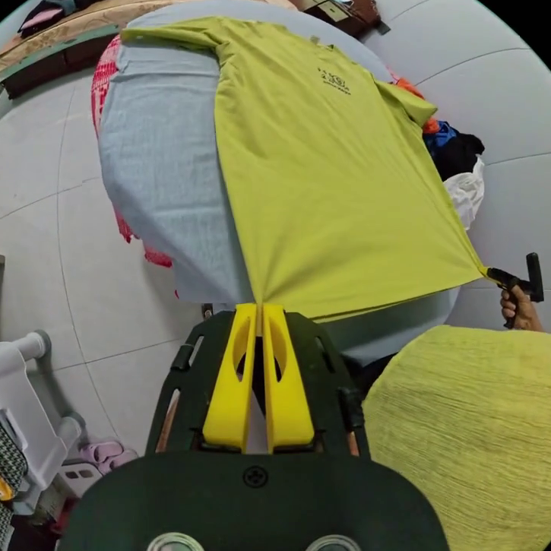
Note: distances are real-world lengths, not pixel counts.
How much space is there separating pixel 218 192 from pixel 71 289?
1110mm

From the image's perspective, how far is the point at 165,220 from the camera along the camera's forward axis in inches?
10.00

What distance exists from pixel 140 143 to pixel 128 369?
1.125 metres

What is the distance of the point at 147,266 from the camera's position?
0.986m

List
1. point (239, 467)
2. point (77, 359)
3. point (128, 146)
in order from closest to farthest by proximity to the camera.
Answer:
point (239, 467)
point (128, 146)
point (77, 359)

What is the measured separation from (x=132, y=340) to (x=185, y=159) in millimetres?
1030

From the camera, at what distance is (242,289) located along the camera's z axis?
11.29 inches

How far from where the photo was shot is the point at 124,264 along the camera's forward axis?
93.8cm

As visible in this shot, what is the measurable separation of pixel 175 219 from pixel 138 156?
11.4 cm

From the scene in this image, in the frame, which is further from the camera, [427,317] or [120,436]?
[120,436]

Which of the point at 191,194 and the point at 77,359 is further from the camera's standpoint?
the point at 77,359

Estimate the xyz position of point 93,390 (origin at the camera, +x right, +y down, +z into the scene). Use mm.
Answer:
(-1017, 600, 794)

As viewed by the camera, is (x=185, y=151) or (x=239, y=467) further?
(x=185, y=151)

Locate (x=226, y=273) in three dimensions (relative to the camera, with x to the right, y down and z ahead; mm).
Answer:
(-66, -4, 284)

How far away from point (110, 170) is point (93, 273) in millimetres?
962

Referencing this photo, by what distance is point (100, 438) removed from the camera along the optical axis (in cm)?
75.7

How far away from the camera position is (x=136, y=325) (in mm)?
944

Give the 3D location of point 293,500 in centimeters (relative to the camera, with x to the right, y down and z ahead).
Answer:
(0.6, 5.3, 3.3)

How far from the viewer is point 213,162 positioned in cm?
29.2

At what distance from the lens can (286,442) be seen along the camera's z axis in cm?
5.3

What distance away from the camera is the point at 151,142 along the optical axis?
25.2cm

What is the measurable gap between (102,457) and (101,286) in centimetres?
108.4

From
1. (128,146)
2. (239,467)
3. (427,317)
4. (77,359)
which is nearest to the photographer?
(239,467)
